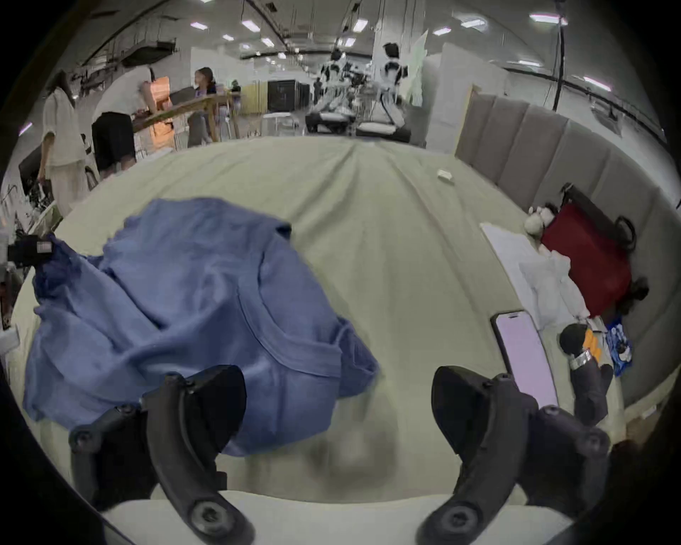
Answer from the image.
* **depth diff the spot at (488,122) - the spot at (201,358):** 349 millimeters.
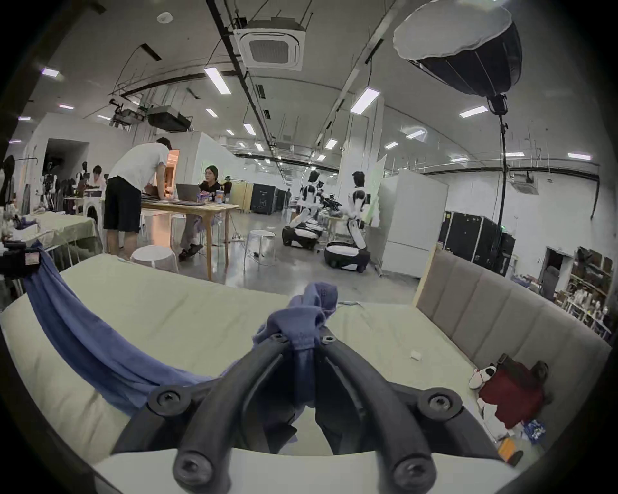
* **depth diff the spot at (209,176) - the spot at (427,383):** 1740 millimeters.
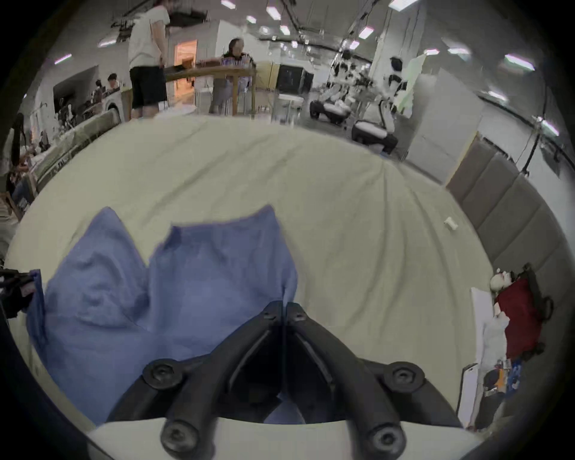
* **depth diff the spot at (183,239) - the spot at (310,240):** -65 millimeters.
